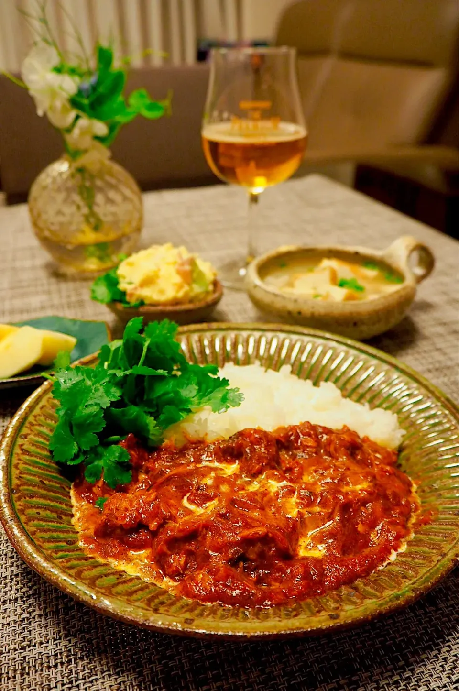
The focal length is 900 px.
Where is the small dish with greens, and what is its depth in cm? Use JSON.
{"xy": [159, 285], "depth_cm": 59.2}
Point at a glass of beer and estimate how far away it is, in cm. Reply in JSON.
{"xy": [253, 128], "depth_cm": 66.4}
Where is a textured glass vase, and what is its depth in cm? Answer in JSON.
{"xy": [86, 212], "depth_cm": 68.8}
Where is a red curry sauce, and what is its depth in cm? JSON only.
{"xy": [254, 514], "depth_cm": 42.5}
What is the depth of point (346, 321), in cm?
56.9
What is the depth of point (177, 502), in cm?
43.5
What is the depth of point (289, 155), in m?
0.659
